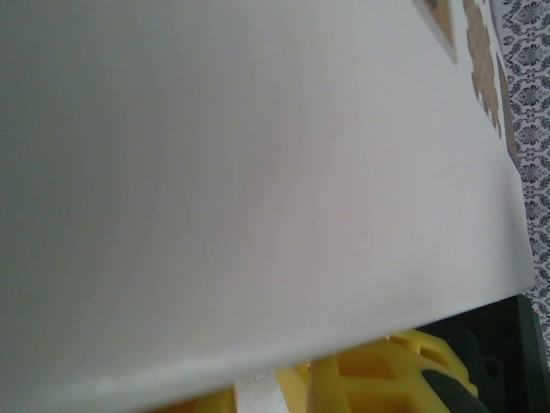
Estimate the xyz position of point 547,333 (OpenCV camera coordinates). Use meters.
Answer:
(0.453, 0.201, 0.544)

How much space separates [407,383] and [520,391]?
0.281 ft

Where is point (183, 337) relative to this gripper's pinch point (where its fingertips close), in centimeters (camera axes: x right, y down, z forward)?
(-1.0, -2.0, -5.7)

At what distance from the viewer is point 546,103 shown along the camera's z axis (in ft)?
1.648

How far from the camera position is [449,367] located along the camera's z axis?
11.2cm

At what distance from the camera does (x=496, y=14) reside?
0.524m

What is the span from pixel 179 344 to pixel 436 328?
0.371 ft

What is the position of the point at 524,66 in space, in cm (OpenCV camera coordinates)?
(39.2, -21.9, 51.3)

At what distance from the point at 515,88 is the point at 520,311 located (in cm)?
53.9

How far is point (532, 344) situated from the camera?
12.4cm

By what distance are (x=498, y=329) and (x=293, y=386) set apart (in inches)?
3.15

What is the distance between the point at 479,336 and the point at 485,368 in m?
0.013

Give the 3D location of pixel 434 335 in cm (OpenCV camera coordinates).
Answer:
(5.9, 4.5, 11.9)

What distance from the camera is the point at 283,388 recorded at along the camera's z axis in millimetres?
123

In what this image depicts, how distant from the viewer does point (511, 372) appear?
0.116m

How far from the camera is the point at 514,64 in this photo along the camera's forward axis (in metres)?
0.520

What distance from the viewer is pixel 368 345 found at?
0.072 m

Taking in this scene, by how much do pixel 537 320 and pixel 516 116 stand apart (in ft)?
1.714

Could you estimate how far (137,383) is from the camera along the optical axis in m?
0.034
